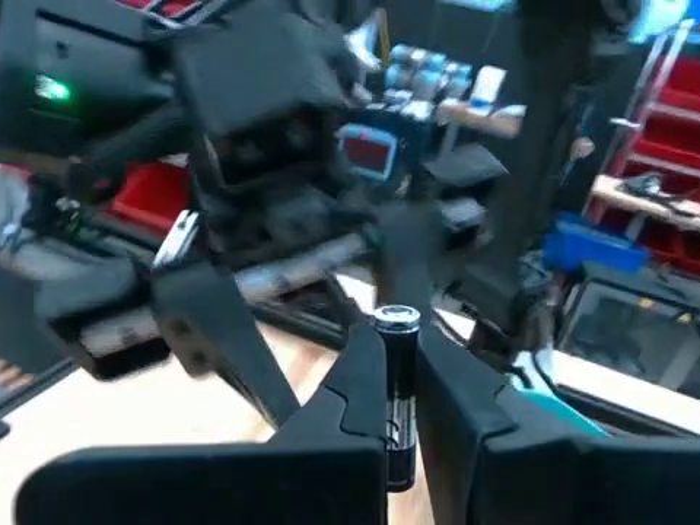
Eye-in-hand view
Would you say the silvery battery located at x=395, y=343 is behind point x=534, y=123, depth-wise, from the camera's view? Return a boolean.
False
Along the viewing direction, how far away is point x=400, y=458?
Roughly 9.1 cm.
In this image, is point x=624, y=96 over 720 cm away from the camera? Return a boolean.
False
